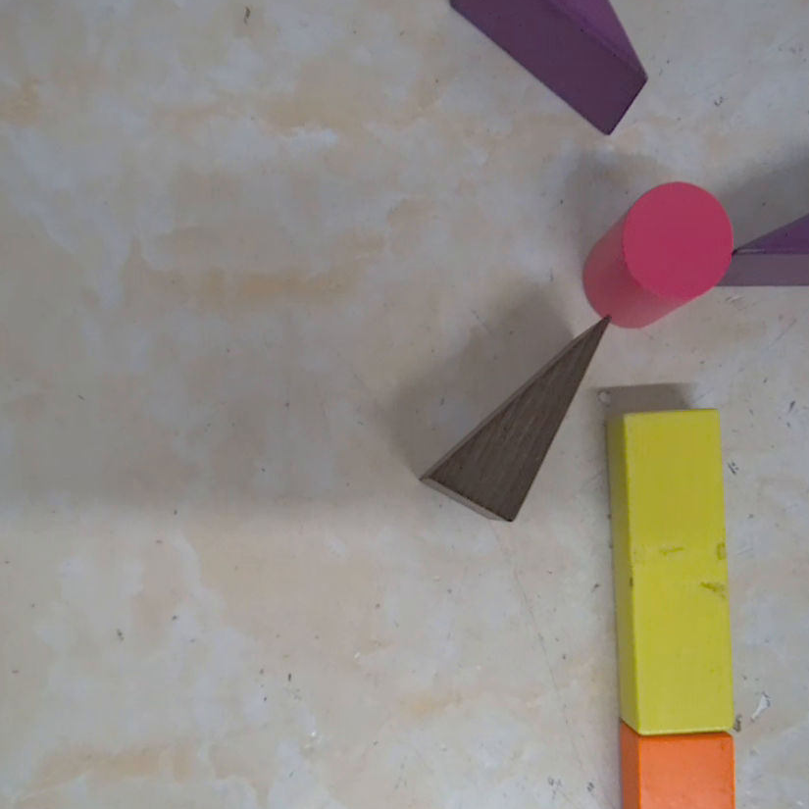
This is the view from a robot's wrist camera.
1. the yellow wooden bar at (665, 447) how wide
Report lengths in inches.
1.2 inches.
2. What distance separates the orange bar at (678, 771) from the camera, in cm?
19.2 centimetres.
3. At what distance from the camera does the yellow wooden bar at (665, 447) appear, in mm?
191 millimetres.
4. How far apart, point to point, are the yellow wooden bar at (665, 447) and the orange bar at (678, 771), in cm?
8.8 centimetres.
